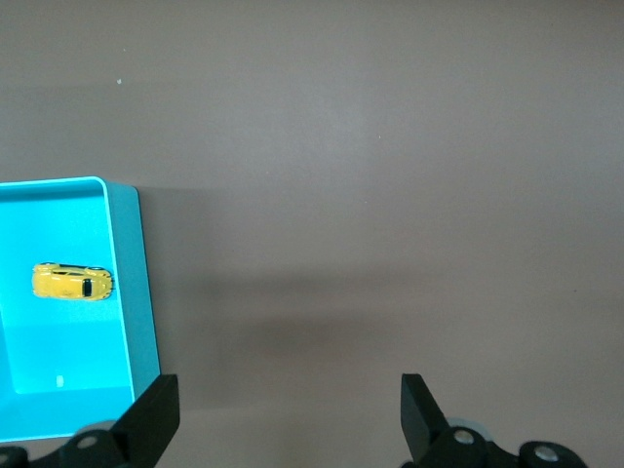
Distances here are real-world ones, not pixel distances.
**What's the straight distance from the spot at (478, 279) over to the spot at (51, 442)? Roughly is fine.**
around 28 inches

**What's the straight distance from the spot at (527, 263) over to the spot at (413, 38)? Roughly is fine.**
around 14 inches

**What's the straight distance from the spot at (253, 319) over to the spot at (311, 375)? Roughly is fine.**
around 5 inches

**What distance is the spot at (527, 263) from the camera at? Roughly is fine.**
around 22 inches

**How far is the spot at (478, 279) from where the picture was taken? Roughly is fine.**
around 22 inches

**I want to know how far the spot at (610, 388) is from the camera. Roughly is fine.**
around 23 inches

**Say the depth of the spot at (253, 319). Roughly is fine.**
around 22 inches

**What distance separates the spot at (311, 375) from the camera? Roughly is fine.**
around 23 inches

